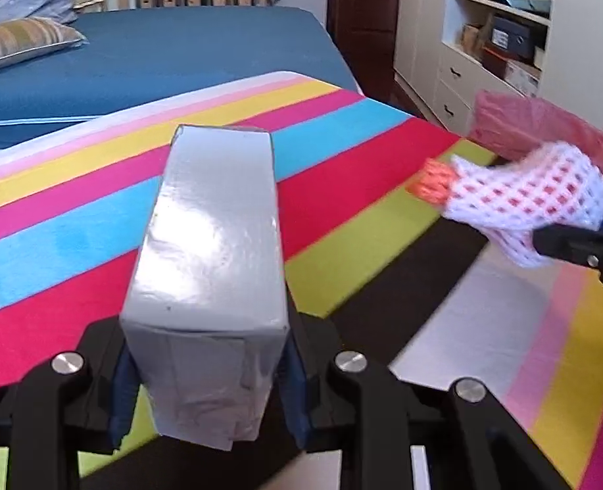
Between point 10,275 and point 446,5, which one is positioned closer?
point 10,275

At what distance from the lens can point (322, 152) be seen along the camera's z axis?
35.5cm

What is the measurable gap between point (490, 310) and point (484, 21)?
6.739 feet

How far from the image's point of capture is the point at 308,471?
0.150 meters

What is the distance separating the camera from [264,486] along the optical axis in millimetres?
142

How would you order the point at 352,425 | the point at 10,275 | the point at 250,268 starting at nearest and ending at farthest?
1. the point at 352,425
2. the point at 250,268
3. the point at 10,275

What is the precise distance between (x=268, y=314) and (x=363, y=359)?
23 millimetres

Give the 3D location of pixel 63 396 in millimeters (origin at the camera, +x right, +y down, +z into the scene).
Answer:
(-42, 30, 63)

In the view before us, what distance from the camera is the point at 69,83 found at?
33.00 inches

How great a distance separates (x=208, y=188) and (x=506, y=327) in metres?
0.198

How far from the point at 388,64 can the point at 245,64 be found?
2848mm

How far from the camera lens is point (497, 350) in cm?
20.6

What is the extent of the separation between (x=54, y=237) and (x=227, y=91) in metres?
0.297

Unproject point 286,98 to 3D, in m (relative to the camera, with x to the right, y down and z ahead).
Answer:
(-0.014, -0.168, 0.449)

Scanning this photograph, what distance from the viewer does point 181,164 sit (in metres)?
0.117

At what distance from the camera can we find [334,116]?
1.395 feet

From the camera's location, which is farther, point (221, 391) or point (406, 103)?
point (406, 103)

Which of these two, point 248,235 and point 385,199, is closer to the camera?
point 248,235

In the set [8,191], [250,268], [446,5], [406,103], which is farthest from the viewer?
[406,103]

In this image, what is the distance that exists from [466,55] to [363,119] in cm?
169.8

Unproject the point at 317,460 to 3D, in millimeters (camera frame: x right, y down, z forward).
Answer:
(11, 90, 154)

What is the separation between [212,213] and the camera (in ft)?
0.342

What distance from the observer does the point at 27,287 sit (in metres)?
0.195
